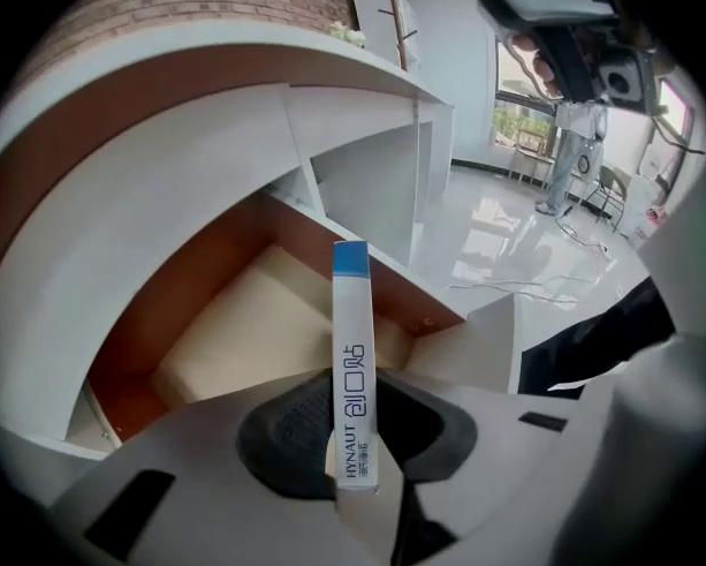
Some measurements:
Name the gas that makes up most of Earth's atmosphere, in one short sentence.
Nitrogen makes up most of Earth's atmosphere.
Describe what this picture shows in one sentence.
A gripper holds a small, narrow box over an open drawer in a bright room with a shiny floor, where a person stands in the background near some chairs.
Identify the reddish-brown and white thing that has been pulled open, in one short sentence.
It is an open drawer.
Tell me the distance between the camera and the point at 380,189. Use cm.
63.3
I'm checking: the open wooden drawer seen at 237,333 further than 8 centimetres from the camera? (Y/N)
Y
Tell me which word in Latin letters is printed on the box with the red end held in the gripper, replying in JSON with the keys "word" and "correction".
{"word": "HYNAUT", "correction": "The end of the box is blue, not red."}
